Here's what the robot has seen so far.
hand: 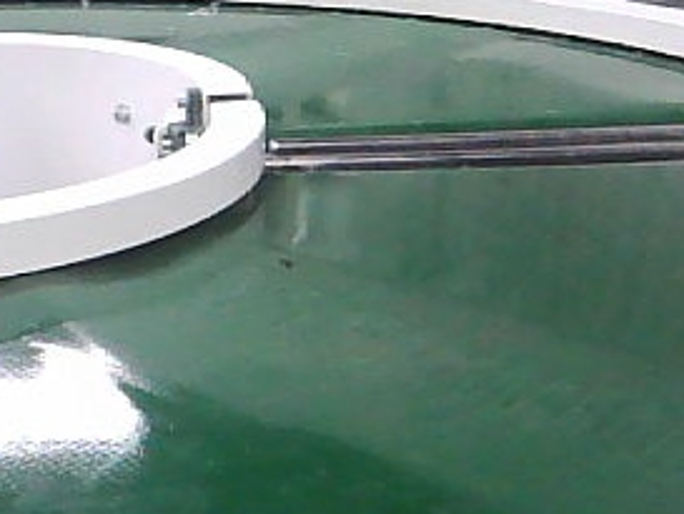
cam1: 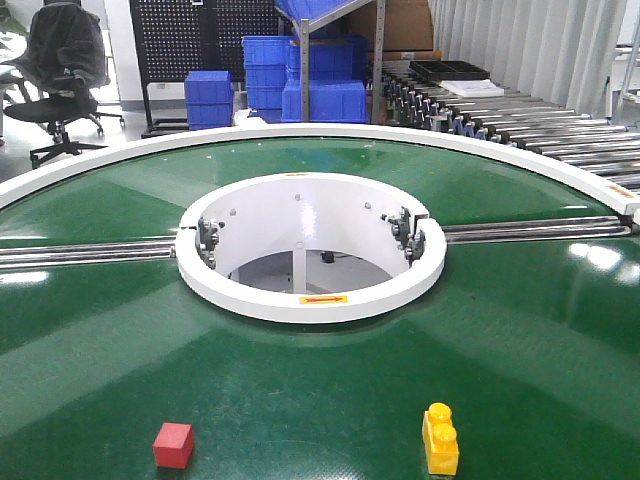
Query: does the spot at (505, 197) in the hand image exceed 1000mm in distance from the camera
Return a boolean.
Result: false
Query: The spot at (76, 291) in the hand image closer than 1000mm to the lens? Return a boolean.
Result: true
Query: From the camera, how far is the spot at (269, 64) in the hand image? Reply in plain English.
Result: The spot at (269, 64) in the hand image sits about 1308mm away.
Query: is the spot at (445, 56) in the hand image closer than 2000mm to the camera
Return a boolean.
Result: true
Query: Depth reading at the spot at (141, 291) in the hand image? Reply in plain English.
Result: Maybe 670mm.
